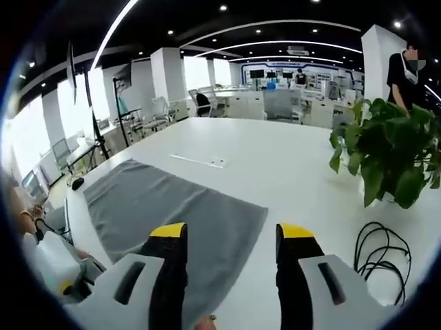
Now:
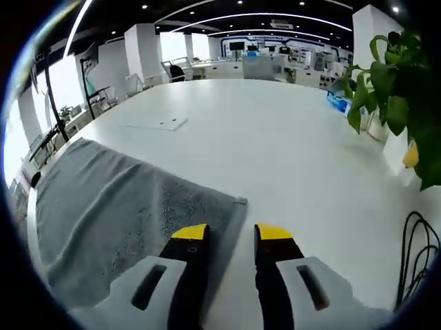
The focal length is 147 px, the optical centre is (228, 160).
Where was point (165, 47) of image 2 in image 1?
[189, 71]
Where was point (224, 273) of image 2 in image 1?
[257, 237]
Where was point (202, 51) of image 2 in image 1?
[224, 76]
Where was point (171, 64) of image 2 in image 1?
[197, 93]
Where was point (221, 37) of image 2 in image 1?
[241, 63]
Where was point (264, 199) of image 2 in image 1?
[275, 209]
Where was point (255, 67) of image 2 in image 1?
[275, 99]
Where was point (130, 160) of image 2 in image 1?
[197, 186]
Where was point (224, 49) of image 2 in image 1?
[244, 75]
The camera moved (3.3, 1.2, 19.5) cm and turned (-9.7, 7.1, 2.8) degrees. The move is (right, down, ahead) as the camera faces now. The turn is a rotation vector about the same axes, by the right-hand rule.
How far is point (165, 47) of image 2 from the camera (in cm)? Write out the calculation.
Same point in image 1: (189, 71)
Lens distortion: too large to triangulate
Estimated depth ≈ 373.3 cm
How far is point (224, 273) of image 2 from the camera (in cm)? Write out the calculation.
Same point in image 1: (257, 237)
Lens distortion: too large to triangulate
Estimated depth ≈ 9.5 cm
